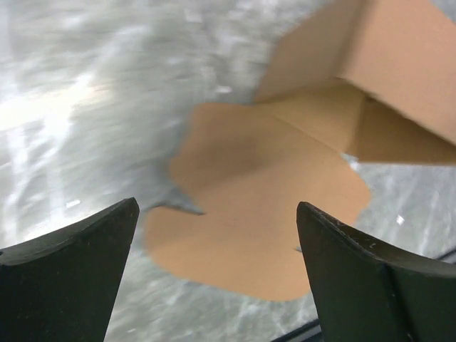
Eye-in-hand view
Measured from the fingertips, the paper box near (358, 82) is 9.3 centimeters away.
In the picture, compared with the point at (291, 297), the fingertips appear higher.
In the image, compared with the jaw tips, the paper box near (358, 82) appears higher.
